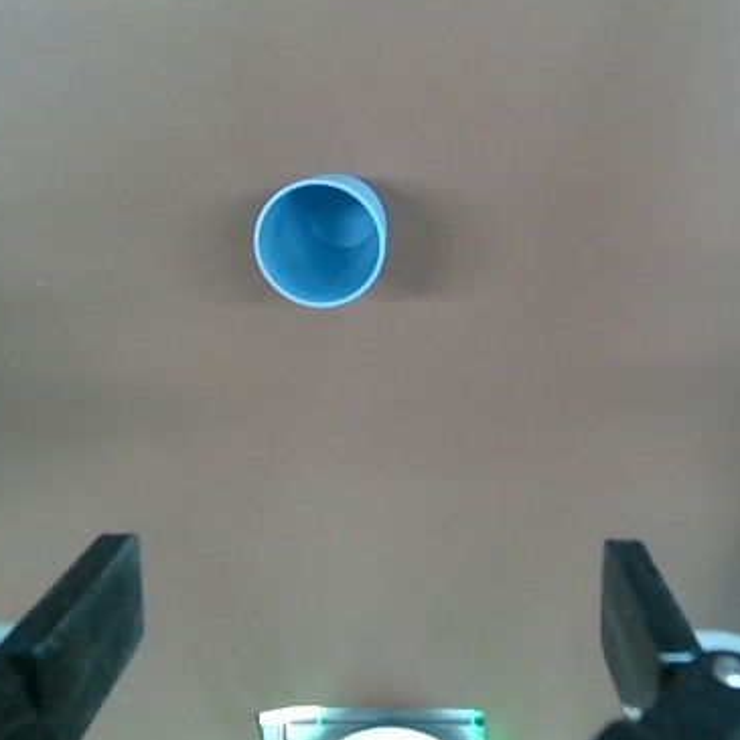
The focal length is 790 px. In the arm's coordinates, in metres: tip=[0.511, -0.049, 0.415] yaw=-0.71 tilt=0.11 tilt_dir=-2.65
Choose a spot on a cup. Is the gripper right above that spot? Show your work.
Cup: pixel (319, 230)
Where the gripper would land: (433, 229)
Gap right in the picture ≈ -0.084 m
Gap up in the picture ≈ 0.001 m
Picture right, in the arm's axes = (cos(yaw), sin(yaw)) = (cos(-0.71), sin(-0.71)) = (0.758, -0.652)
Picture up, in the arm's axes = (-sin(yaw), cos(yaw)) = (0.652, 0.758)
Move = gap right × picture right + gap up × picture up = -0.084 × (0.758, -0.652) + 0.001 × (0.652, 0.758) = (-0.063, 0.056) m
Goal = tip + move = (0.511, -0.049) + (-0.063, 0.056) = (0.448, 0.007) m
Length of the move = √((-0.063)² + 0.056²) = 0.084 m
Lined up (within 0.02 m)? 0.084 ≥ 0.02, so no
